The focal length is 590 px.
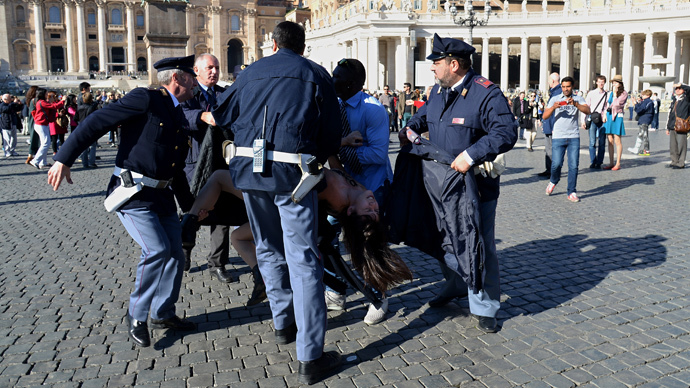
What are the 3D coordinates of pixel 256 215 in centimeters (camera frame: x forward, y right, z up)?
(336, -51, -12)

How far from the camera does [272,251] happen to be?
3.52m

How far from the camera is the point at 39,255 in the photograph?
19.3 ft

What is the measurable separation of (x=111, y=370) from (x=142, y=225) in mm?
858

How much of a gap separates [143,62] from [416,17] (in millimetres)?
41314

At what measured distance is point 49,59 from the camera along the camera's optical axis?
243 feet

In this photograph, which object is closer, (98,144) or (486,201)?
(486,201)

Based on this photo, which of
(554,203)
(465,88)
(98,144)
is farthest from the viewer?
(98,144)

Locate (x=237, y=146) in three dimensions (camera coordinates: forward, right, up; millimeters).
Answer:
(3246, -595, 263)

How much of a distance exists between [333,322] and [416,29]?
5465cm

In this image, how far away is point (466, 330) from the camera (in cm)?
394

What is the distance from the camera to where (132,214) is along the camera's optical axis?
360 centimetres

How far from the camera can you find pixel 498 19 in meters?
53.9

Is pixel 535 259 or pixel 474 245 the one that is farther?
pixel 535 259

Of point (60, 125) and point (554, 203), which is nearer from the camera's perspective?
point (554, 203)

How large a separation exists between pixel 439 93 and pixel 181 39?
31.1 ft

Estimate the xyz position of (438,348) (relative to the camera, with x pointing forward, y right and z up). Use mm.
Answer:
(3645, 581, -960)

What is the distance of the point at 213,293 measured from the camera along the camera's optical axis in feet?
15.5

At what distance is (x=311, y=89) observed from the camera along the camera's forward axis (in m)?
3.12

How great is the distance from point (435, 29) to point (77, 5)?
46243 millimetres

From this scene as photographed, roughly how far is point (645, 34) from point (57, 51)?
67.2m

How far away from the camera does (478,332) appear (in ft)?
12.8

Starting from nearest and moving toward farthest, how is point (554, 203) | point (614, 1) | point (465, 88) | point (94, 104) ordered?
point (465, 88), point (554, 203), point (94, 104), point (614, 1)
